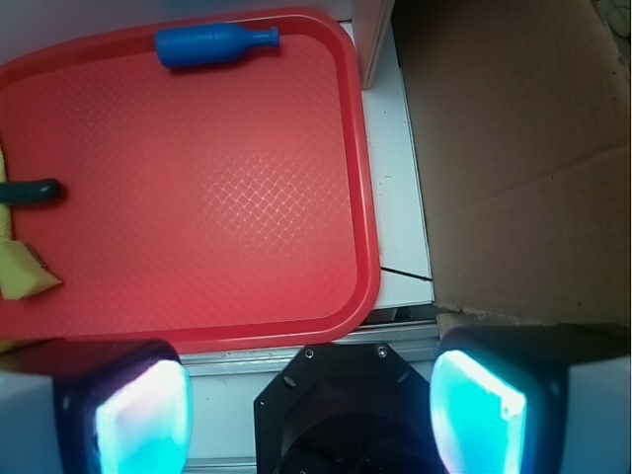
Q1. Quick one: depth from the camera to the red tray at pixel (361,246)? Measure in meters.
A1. 0.309 m

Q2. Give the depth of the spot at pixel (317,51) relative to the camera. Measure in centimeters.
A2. 33.0 cm

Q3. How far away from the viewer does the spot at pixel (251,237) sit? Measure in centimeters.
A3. 31.8 cm

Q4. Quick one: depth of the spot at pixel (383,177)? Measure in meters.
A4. 0.323 m

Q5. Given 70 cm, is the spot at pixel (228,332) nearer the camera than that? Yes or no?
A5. Yes

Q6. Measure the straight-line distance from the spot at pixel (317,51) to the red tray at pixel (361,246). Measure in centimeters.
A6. 20.6 cm

